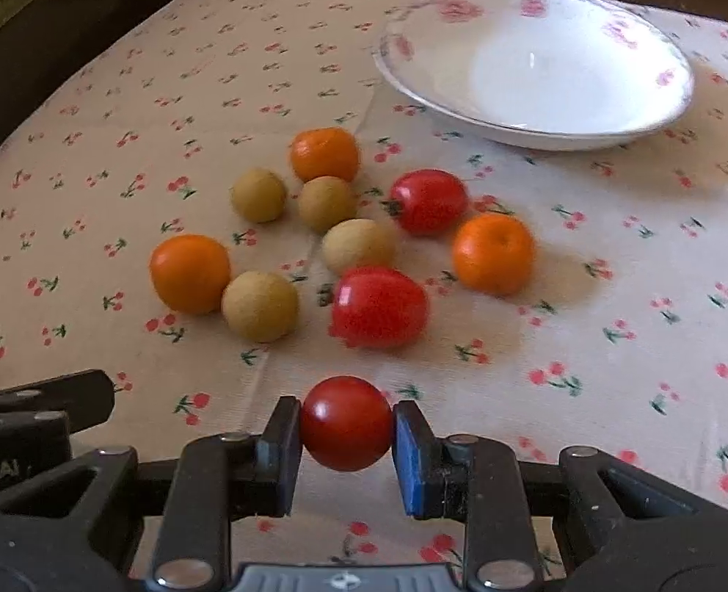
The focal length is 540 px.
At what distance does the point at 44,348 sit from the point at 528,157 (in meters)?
0.257

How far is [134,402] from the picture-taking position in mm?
205

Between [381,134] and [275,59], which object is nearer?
[381,134]

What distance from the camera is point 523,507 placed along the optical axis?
7.4cm

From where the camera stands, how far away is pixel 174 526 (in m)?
0.066

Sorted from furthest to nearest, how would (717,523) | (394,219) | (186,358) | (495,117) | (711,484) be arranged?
1. (495,117)
2. (394,219)
3. (186,358)
4. (711,484)
5. (717,523)

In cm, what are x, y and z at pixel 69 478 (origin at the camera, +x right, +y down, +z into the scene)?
(-4.8, 3.0, 7.6)

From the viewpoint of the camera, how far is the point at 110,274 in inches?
9.71

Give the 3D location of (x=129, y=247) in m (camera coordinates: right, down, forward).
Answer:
(-0.117, -0.024, 0.256)

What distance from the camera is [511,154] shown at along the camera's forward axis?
0.891 feet

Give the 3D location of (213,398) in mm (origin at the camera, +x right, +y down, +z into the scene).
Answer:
(-58, 40, 205)

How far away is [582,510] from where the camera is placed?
7.4cm

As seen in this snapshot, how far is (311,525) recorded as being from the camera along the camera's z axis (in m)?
0.173

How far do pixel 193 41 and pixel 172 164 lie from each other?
0.547 feet

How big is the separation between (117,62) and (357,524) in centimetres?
39.1

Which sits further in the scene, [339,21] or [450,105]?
[339,21]

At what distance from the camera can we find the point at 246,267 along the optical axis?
9.59 inches

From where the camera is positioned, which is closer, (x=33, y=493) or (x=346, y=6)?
(x=33, y=493)

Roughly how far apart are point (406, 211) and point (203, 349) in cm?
10.3

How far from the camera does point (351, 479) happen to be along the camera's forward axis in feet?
0.597

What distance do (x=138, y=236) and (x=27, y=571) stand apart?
0.762ft

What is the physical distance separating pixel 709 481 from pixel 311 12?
42.0cm

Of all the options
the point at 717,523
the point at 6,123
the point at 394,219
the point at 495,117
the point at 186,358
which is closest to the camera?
the point at 717,523
